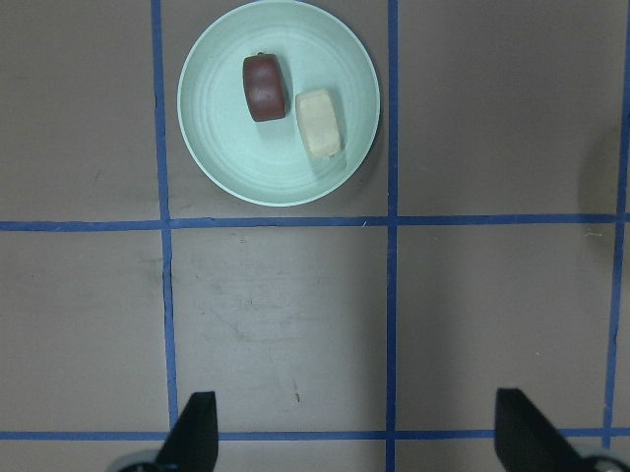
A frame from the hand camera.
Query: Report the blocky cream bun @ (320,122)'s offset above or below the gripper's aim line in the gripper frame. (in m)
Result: 0.137 m up
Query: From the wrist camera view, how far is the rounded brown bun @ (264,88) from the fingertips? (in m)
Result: ~0.341 m
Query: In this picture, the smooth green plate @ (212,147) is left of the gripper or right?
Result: Left
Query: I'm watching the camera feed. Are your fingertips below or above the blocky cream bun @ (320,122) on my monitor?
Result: Below
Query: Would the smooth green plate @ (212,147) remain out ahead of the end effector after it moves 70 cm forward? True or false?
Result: False
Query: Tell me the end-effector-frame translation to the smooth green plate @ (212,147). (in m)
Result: 0.122 m to the left, 0.117 m up and 0.324 m forward
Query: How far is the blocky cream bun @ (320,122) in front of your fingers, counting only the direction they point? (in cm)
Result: ~28.7 cm
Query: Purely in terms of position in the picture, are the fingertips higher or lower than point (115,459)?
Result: Higher
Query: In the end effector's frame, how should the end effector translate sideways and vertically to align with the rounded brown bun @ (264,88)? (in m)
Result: 0.063 m to the left and 0.170 m up
